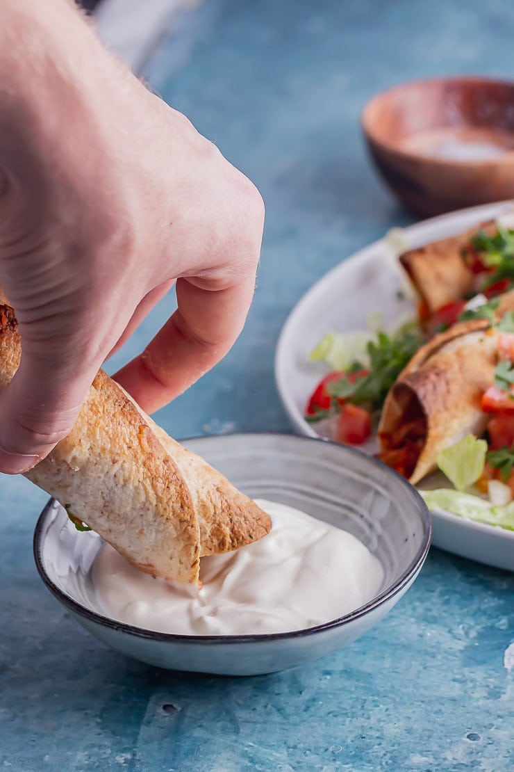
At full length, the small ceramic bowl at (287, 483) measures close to 11.6 cm.
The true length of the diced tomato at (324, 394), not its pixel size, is 3.0 cm.
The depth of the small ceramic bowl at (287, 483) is 48.9 cm.
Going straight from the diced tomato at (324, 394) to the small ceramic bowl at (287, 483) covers 9.5 cm.
